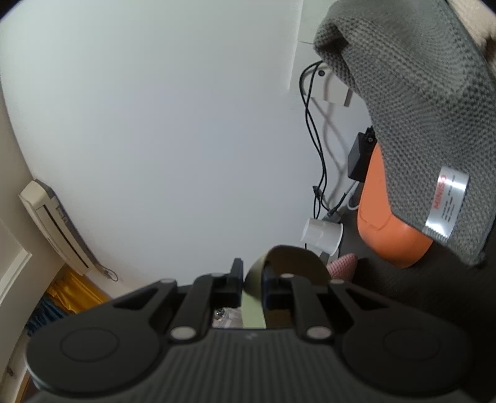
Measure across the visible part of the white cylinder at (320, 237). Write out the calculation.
True size ≈ 5.5 cm
Edge pixels: (317, 248), (326, 221)
Apparent size = sqrt((326 - 317)^2 + (248 - 221)^2) = 28 px
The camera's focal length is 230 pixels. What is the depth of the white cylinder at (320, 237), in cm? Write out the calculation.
Depth = focal length * true size / apparent size = 230 * 5.5 / 28 = 45.2 cm
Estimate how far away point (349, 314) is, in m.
0.063
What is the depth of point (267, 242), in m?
0.651
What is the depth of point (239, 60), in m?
0.328
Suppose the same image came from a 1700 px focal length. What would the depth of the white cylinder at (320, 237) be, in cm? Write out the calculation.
Depth = focal length * true size / apparent size = 1700 * 5.5 / 28 = 333.9 cm
